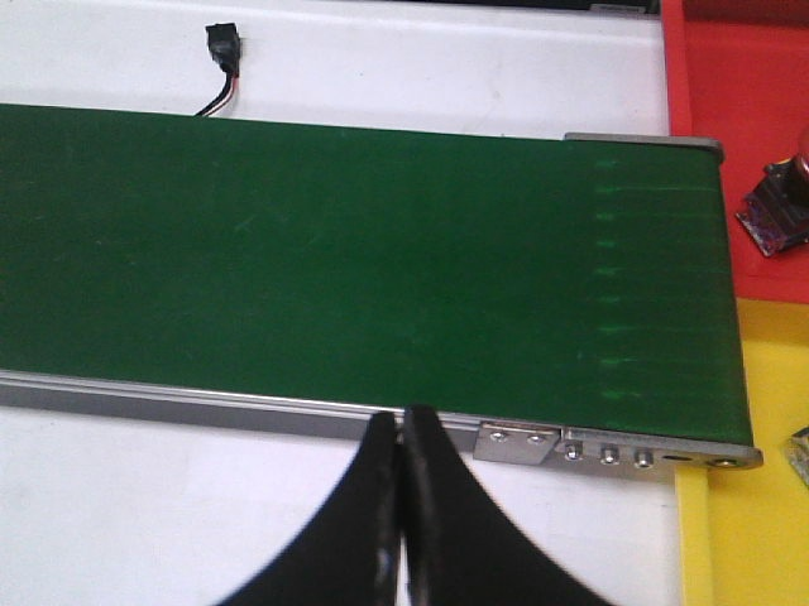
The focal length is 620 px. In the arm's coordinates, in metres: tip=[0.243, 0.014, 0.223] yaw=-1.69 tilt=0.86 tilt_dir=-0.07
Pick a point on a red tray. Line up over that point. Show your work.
Red tray: at (737, 56)
Going straight down, the gripper lands at: (438, 545)
Gap right in the picture ≈ 0.215 m
Gap up in the picture ≈ 0.312 m
Picture right, in the arm's axes = (cos(yaw), sin(yaw)) = (cos(-1.69), sin(-1.69)) = (-0.119, -0.993)
Picture up, in the arm's axes = (-sin(yaw), cos(yaw)) = (0.993, -0.119)
Move = gap right × picture right + gap up × picture up = 0.215 × (-0.119, -0.993) + 0.312 × (0.993, -0.119) = (0.284, -0.251) m
Target = tip + move = (0.243, 0.014) + (0.284, -0.251) = (0.527, -0.237) m
Length of the move = √(0.284² + (-0.251)²) = 0.379 m
Lined up before the move (within 0.02 m)? 0.379 ≥ 0.02, so no
